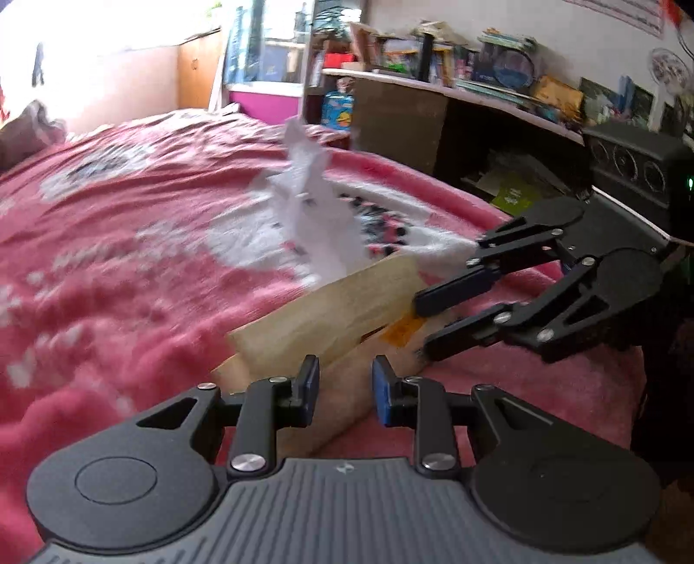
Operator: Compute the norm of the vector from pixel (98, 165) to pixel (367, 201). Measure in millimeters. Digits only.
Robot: 437
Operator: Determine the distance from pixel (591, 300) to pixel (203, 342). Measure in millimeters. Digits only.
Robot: 200
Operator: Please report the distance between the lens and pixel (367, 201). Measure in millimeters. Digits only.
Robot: 322
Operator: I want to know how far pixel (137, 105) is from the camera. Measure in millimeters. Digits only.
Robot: 2339
